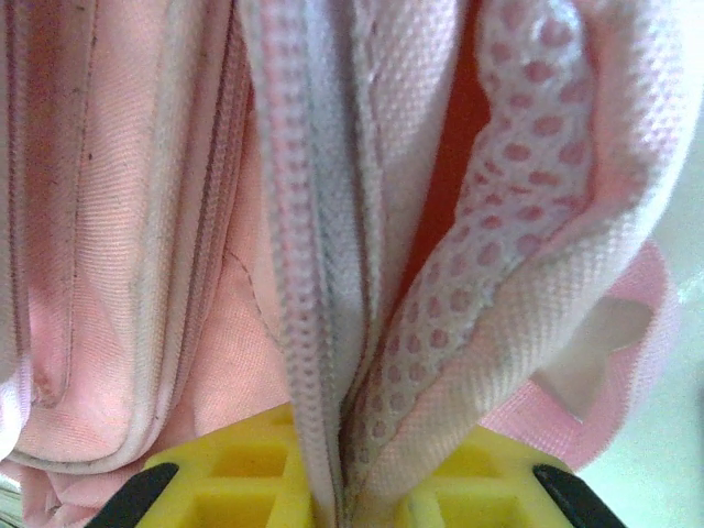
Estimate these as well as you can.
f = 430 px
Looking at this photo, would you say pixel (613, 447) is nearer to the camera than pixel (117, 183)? no
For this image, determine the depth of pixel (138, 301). 10.4 centimeters
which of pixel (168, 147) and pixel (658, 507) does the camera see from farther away pixel (658, 507)
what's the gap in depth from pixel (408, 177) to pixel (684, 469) 5.2 centimeters
